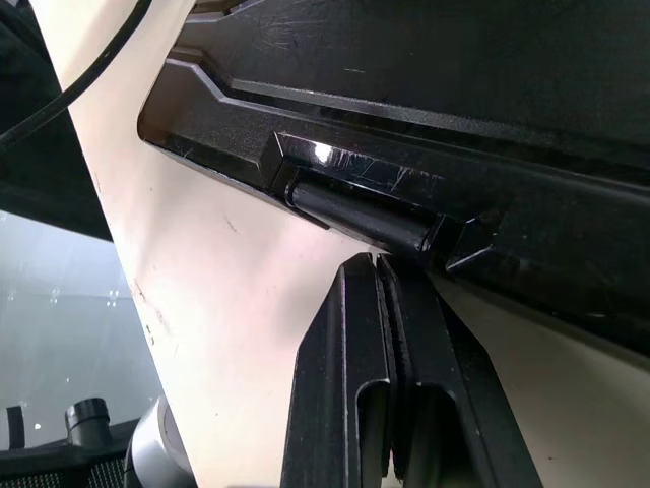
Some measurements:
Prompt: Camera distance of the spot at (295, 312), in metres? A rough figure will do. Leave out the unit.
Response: 0.11

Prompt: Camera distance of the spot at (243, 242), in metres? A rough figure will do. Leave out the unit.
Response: 0.13

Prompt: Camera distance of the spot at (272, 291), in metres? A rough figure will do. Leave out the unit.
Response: 0.12

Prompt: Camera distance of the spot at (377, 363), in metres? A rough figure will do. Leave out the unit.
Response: 0.06

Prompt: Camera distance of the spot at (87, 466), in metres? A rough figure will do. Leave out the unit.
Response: 0.37

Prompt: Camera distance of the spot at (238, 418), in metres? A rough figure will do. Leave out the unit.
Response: 0.12

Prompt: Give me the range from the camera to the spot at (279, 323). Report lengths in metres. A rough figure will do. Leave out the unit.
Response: 0.12

